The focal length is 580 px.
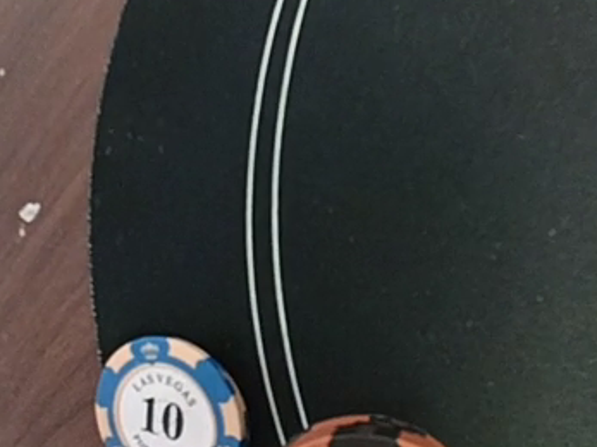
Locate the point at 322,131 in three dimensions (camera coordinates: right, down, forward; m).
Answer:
(0.005, -0.020, 0.127)

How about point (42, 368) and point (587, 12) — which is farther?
point (42, 368)

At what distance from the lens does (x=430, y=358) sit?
4.58 inches

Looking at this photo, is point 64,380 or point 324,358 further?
point 64,380

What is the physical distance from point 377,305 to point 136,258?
0.199ft

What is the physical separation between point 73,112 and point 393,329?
104 mm

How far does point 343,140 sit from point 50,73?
9.3cm

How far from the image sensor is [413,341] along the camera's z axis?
0.118 metres

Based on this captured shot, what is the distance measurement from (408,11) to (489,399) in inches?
3.40

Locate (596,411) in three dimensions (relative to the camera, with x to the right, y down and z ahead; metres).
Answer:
(0.061, 0.040, 0.104)

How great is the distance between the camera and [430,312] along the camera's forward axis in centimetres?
11.7

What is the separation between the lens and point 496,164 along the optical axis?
11.4 centimetres

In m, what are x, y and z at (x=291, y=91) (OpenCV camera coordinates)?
(-0.002, -0.030, 0.129)

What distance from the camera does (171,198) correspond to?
0.138 m

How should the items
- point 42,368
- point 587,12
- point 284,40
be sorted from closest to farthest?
point 587,12
point 284,40
point 42,368

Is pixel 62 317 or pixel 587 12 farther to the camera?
pixel 62 317

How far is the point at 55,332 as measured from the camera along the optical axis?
15.1 cm

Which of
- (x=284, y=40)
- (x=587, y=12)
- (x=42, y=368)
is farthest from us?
(x=42, y=368)

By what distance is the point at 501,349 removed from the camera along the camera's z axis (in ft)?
0.366

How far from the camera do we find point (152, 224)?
0.457 feet

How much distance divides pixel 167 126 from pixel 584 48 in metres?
0.099

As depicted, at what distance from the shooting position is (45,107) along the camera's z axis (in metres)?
0.157
